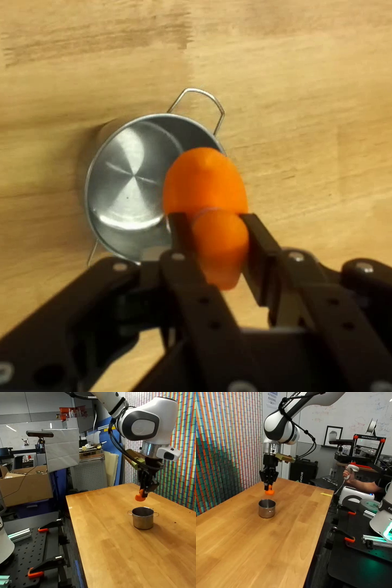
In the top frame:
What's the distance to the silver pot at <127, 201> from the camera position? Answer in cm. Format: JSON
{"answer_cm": 29.8}
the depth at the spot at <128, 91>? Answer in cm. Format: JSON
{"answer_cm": 28.9}
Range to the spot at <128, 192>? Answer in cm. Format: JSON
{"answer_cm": 29.6}
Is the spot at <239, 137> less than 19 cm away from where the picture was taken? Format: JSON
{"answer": false}
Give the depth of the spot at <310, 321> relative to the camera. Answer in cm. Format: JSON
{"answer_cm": 10.1}
